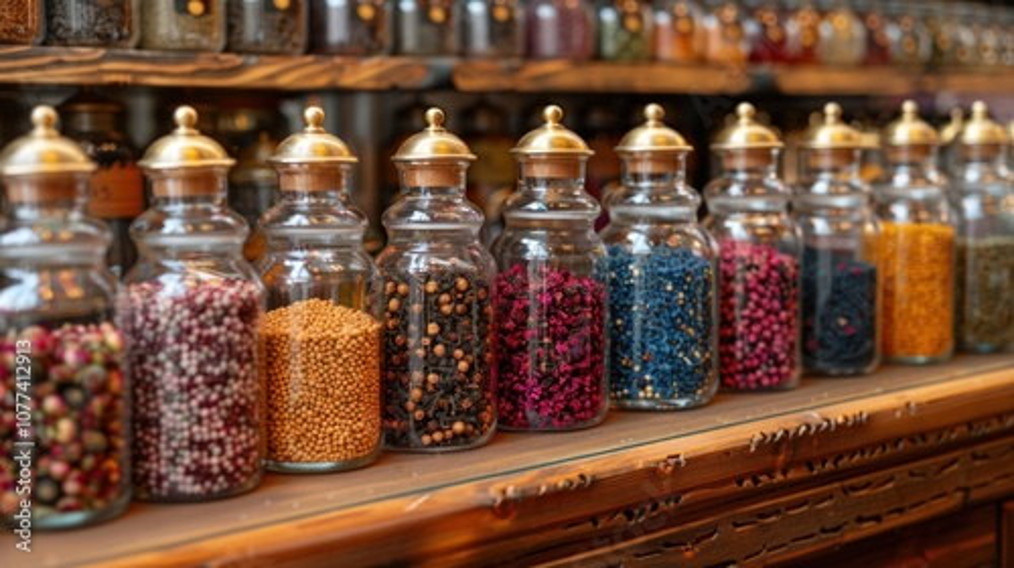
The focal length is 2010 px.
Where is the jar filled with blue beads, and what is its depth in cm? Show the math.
Position in the image: (660, 278)
Edges: (652, 104), (668, 408)
Size in pixels = √((668 - 652)² + (408 - 104)²) = 304 px
Real size ≈ 19.2 cm
Depth = focal length · real size / size in pixels = 2010 · 19.2 / 304 = 126.9 cm
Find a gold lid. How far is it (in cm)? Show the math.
Position in the image: (185, 147)
Edges: (145, 153), (224, 149)
Size in pixels = √((224 - 145)² + (153 - 149)²) = 79 px
Real size ≈ 4.1 cm
Depth = focal length · real size / size in pixels = 2010 · 4.1 / 79 = 104.3 cm
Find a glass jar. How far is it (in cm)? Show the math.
Position in the image: (193, 329)
Edges: (185, 106), (201, 500)
Size in pixels = √((201 - 185)² + (500 - 106)²) = 394 px
Real size ≈ 20.6 cm
Depth = focal length · real size / size in pixels = 2010 · 20.6 / 394 = 105.1 cm
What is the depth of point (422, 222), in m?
1.168
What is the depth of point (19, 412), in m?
0.990
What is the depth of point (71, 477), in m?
0.994
